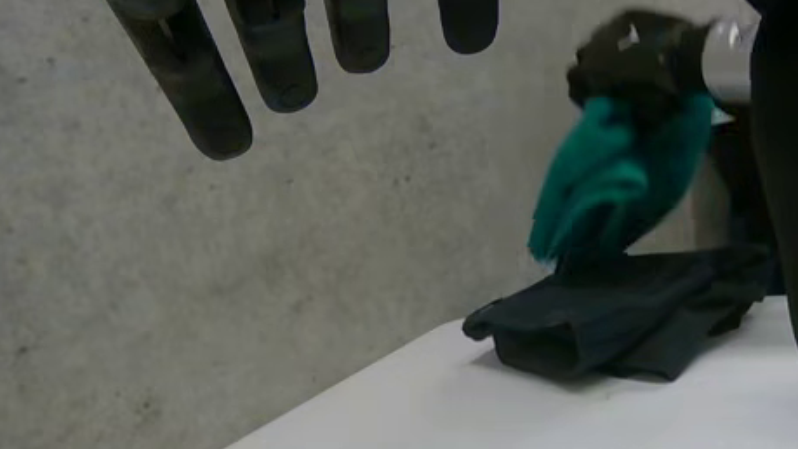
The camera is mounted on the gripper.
| max dimension of the dark garment at pixel (621, 315) | 27.9cm |
| est. distance the green towel at pixel (614, 181) to the dark garment at pixel (621, 315) | 12.8cm |
